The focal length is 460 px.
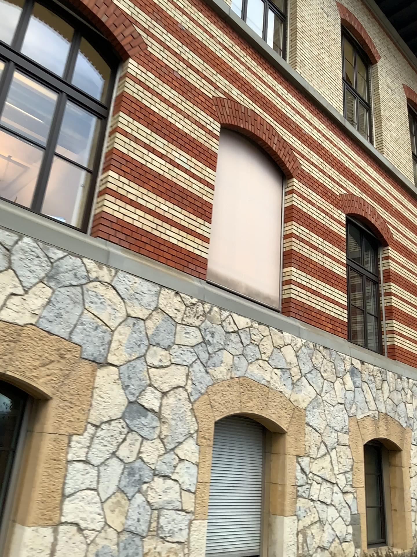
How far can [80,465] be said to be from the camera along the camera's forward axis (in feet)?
12.9

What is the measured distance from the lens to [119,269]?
15.2ft

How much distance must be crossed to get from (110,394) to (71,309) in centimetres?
86

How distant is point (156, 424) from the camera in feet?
14.9

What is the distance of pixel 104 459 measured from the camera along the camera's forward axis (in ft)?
13.4

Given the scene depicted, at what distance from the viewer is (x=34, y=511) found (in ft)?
11.8

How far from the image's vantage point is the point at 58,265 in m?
4.17

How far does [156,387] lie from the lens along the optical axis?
465cm

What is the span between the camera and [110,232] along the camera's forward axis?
496 centimetres

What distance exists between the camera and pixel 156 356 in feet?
15.5

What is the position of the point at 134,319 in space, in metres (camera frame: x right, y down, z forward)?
(-0.73, 0.47, 4.64)

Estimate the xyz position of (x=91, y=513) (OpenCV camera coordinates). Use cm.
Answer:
(-98, 203, 389)

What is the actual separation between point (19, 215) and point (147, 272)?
1.41 metres

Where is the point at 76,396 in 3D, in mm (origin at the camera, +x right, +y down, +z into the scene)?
(-1151, 1076, 4035)
